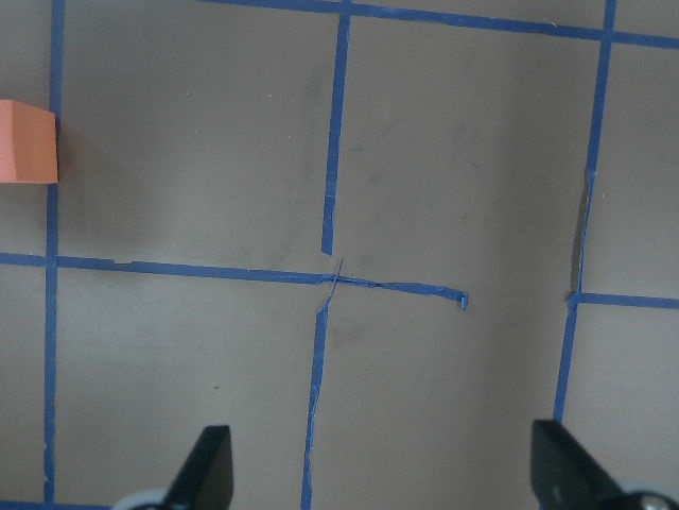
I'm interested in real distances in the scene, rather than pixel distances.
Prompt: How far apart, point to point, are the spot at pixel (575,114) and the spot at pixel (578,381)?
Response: 251 millimeters

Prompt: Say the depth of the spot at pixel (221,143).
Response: 432 millimeters

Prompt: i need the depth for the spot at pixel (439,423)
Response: 473 millimeters

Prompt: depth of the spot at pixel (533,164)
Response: 446 millimeters

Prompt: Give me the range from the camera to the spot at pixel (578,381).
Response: 474 millimeters

